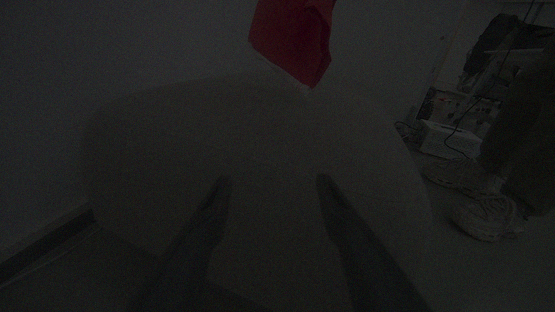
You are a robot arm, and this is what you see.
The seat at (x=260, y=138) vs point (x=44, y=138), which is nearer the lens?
The seat at (x=260, y=138).
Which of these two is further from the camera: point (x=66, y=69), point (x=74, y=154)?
Point (x=74, y=154).
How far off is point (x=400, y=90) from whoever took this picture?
Around 1313 mm.
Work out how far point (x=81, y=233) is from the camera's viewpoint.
Around 469 mm.
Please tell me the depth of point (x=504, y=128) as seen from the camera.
Around 643 mm.
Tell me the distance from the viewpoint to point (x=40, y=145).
Around 371 mm.
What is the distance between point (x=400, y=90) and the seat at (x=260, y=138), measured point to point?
Around 1358 mm.
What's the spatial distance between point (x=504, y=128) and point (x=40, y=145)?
Around 1186 mm.
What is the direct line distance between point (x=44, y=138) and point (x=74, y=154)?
Around 71 mm.
